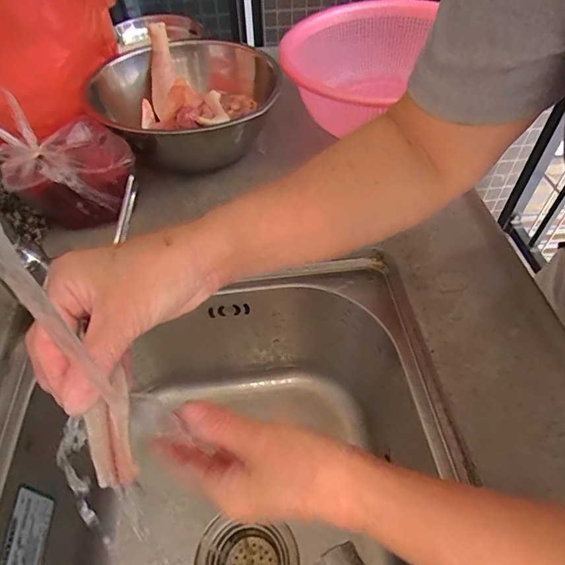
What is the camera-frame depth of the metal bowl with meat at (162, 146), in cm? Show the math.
Opposite edges: (86, 96), (278, 96)
Real span parallel to the image plane ≈ 23.5 cm
Span in the image = 278 - 86 = 192 px
Focal length ≈ 420 px
Distance from the camera = focal length · real span / span in the image = 420 · 23.5 / 192 = 51.4 cm
